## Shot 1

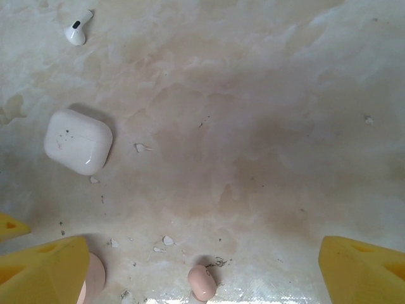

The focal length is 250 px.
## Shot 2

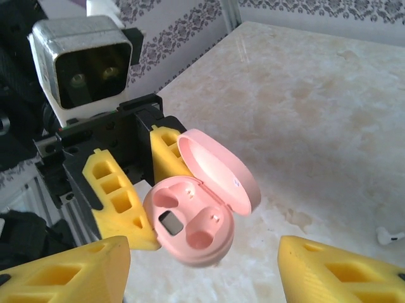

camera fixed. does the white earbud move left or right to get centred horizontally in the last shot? Left.
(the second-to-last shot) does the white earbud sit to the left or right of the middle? Left.
